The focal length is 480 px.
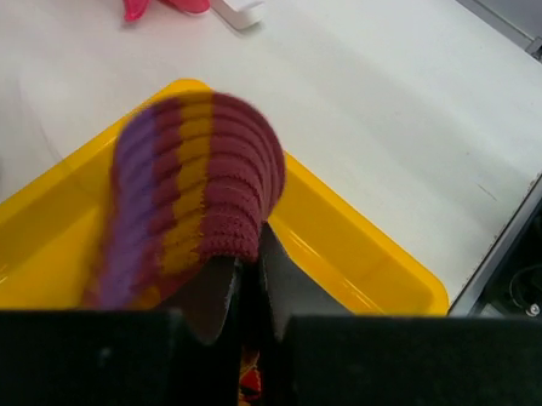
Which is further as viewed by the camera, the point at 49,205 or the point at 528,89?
the point at 528,89

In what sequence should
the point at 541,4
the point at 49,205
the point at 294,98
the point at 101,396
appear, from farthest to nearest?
the point at 541,4 → the point at 294,98 → the point at 49,205 → the point at 101,396

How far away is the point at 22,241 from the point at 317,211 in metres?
0.196

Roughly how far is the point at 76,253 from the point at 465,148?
353 mm

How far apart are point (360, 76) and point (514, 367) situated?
1.509 ft

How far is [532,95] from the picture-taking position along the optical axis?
19.99 inches

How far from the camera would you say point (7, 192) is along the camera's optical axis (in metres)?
0.339

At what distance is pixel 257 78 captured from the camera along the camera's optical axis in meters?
0.437

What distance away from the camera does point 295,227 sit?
364 millimetres

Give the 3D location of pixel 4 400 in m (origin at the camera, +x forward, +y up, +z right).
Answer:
(0.031, -0.013, -0.017)

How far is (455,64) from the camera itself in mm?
504

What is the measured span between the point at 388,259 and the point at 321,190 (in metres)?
0.063

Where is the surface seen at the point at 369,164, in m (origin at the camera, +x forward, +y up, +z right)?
(0.422, 0.035, 0.086)

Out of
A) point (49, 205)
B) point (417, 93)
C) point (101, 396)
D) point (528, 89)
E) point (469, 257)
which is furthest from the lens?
point (528, 89)

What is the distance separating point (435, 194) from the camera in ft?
1.385

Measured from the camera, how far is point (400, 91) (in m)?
0.469

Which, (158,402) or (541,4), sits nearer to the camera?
(158,402)

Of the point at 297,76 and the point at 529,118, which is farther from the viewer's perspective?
the point at 529,118

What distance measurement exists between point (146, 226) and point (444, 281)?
1.045 feet

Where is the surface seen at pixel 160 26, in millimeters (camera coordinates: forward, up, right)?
(439, 168, -105)

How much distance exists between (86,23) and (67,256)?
0.225m

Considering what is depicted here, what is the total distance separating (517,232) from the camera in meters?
0.419

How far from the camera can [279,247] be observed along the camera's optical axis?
12.2 cm
